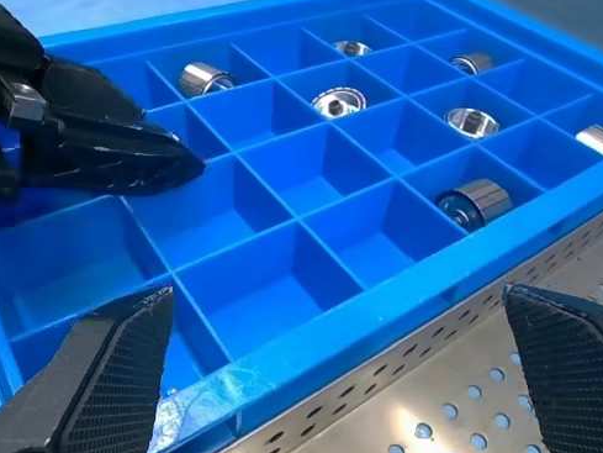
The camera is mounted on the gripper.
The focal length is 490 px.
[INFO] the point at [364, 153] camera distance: 24.8 centimetres.
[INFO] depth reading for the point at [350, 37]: 36.2 centimetres.
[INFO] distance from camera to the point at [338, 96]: 29.8 centimetres.
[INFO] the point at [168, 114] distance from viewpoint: 25.6 centimetres.
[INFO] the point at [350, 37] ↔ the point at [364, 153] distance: 15.3 centimetres.
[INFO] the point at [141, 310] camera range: 8.4 centimetres.
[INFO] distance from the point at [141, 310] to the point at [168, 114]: 19.1 centimetres.
